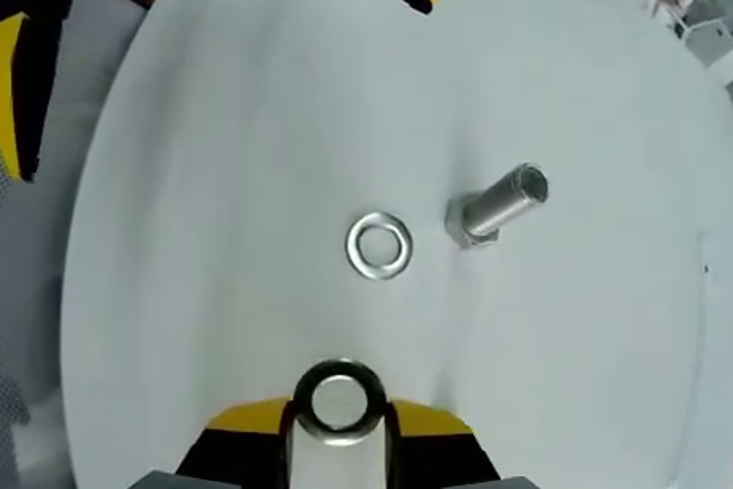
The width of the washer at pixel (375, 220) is 35 millimetres.
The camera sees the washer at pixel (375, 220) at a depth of 177 millimetres.
